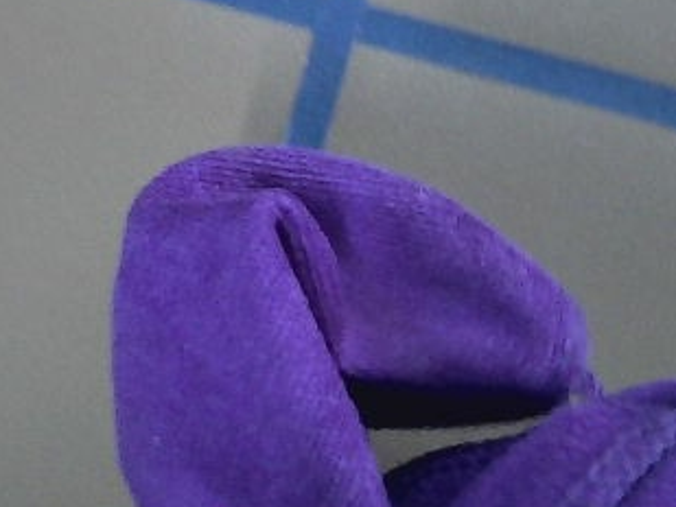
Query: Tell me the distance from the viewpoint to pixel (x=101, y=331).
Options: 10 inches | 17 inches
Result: 10 inches
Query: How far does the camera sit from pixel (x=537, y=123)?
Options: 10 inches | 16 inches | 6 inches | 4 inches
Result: 10 inches
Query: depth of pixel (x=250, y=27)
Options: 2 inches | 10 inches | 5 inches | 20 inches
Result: 10 inches
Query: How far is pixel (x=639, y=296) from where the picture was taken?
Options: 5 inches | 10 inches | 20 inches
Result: 10 inches
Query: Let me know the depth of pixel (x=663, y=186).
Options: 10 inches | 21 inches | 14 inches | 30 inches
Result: 10 inches
